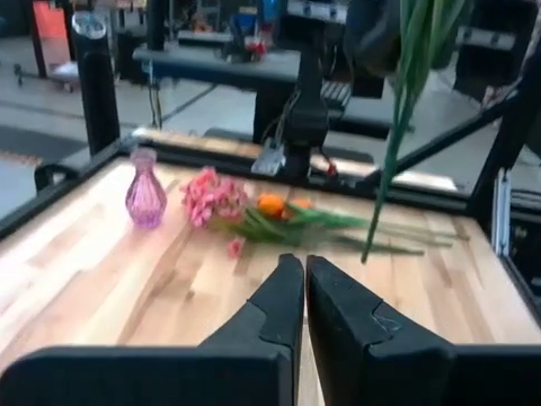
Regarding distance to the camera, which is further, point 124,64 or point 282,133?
point 124,64

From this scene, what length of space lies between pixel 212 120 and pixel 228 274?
10.585ft

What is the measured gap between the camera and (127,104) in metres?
3.66

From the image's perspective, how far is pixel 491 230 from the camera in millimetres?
628

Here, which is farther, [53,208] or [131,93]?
[131,93]

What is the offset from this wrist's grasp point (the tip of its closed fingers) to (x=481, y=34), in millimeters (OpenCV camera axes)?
(147, -145, 160)

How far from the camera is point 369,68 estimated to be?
0.27 meters

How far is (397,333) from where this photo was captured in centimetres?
6.1

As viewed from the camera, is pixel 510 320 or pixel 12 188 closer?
pixel 510 320

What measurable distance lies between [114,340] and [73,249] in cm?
17.5

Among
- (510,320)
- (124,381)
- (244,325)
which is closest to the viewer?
(124,381)

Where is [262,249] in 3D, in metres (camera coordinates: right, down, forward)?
(-0.013, 0.070, 0.545)

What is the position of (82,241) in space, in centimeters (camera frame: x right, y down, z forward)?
(-26.6, 5.5, 51.5)

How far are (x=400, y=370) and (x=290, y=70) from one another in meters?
1.01

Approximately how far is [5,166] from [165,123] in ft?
4.37

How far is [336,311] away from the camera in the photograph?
0.07 metres

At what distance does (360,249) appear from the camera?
1.875ft

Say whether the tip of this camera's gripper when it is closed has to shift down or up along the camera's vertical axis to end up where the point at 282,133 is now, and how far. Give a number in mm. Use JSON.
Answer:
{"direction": "up", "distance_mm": 150}

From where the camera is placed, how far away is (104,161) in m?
0.71

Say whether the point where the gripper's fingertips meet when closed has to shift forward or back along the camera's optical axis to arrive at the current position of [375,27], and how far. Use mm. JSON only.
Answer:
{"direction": "forward", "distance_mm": 138}

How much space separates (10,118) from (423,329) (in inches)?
150.36

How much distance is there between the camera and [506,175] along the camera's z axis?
63.7 cm

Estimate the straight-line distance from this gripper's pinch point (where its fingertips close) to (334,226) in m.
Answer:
0.52

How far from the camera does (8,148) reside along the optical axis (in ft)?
8.60

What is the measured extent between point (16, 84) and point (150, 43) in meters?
3.77

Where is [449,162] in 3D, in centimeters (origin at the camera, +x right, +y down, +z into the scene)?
(173.6, -38.9, 353.0)

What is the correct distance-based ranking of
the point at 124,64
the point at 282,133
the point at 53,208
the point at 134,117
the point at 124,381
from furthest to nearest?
1. the point at 124,64
2. the point at 134,117
3. the point at 282,133
4. the point at 53,208
5. the point at 124,381
